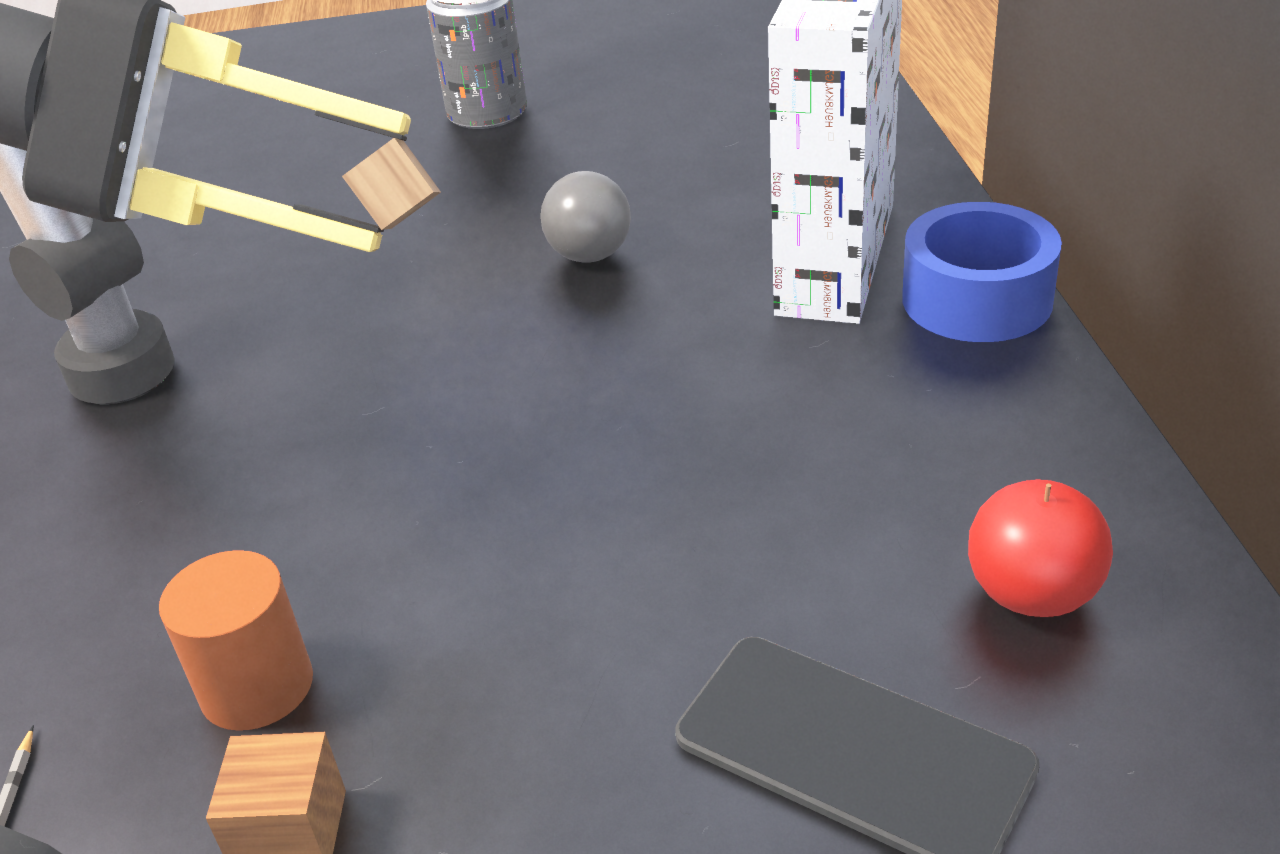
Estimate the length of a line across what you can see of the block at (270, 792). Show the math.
Real size ≈ 6.2 cm
Opposite edges: (213, 792), (344, 792)
Size in pixels = 344 - 213 = 131 px
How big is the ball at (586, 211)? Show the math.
Real size ≈ 6.5 cm
Opposite edges: (571, 259), (599, 174)
Size in pixels = √((599 - 571)² + (259 - 174)²) = 89 px
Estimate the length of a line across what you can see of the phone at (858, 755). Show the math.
Real size ≈ 15.9 cm
Opposite edges: (700, 691), (1015, 819)
Size in pixels = √((1015 - 700)² + (819 - 691)²) = 340 px
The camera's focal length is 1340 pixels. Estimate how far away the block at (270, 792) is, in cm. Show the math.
Distance from the camera = focal length × real size / size in pixels = 1340 × 6.2 / 131 = 63.4 cm
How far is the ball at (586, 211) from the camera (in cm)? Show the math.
Distance from the camera = focal length × real size / size in pixels = 1340 × 6.5 / 89 = 97.9 cm
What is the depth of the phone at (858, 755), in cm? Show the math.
Distance from the camera = focal length × real size / size in pixels = 1340 × 15.9 / 340 = 62.7 cm
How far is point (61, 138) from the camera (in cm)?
63.1
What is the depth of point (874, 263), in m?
0.960
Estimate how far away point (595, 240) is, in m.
0.969
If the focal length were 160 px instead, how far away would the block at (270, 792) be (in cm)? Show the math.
Distance from the camera = focal length × real size / size in pixels = 160 × 6.2 / 131 = 7.6 cm
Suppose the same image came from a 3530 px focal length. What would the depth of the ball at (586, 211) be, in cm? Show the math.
Distance from the camera = focal length × real size / size in pixels = 3530 × 6.5 / 89 = 257.8 cm
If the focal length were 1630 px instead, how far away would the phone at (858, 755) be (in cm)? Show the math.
Distance from the camera = focal length × real size / size in pixels = 1630 × 15.9 / 340 = 76.2 cm
